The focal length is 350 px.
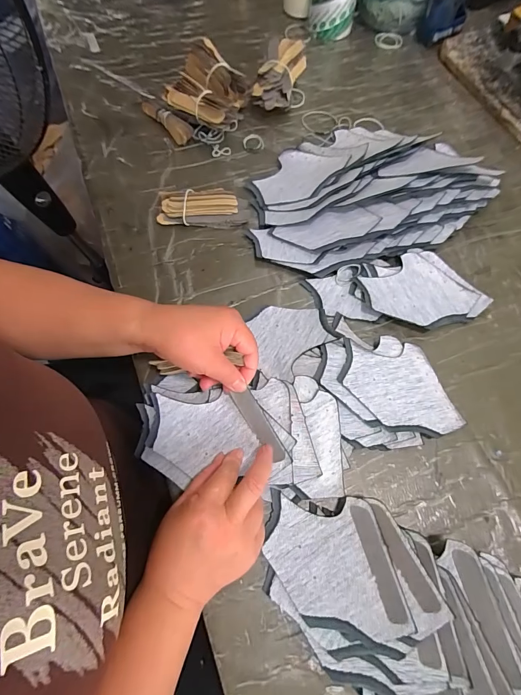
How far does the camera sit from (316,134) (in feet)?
1.760

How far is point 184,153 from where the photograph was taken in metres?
0.524

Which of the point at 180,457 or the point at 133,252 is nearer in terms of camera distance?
the point at 180,457

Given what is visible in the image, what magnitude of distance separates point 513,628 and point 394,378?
0.226 m

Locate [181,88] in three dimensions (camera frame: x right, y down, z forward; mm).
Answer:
(-113, -376, 506)

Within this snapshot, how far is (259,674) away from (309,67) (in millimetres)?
826

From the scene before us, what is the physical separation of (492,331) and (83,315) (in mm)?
455

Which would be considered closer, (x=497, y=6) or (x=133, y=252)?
(x=133, y=252)

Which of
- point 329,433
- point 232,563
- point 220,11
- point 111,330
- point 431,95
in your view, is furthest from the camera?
point 220,11

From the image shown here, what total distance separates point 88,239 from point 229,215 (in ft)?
1.890

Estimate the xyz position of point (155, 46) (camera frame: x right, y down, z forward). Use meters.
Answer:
(-0.184, -0.530, 0.614)

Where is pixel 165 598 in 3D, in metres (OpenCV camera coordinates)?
(-0.074, 0.197, 0.277)

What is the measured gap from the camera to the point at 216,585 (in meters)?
0.290

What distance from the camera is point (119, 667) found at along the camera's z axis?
26.2 centimetres

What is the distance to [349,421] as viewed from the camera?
1.204 ft

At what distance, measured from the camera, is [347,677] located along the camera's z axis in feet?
0.919

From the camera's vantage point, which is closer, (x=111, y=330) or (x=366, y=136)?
(x=111, y=330)

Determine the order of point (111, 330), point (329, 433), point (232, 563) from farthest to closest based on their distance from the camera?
point (329, 433) > point (111, 330) > point (232, 563)

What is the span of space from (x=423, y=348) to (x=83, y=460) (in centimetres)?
36.6

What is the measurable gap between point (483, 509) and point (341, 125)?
555mm

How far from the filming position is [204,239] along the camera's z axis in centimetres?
46.7

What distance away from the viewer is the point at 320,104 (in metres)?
0.569

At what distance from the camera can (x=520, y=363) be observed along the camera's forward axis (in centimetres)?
39.9
